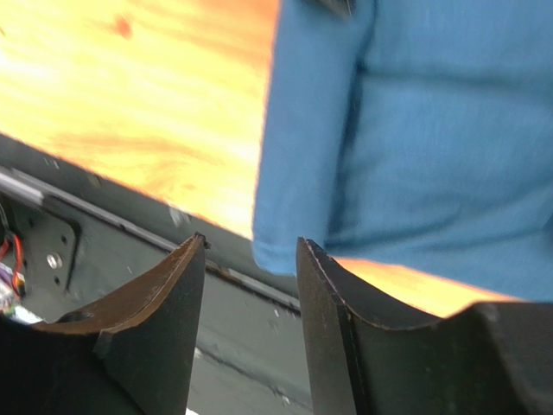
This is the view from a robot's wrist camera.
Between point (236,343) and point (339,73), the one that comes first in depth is point (339,73).
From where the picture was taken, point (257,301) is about 26.8 cm away.
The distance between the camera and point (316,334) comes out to 10.2 cm.
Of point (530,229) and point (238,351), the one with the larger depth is point (238,351).
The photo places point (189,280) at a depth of 11.4 cm.
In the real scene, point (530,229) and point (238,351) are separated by 20.2 cm, point to point.
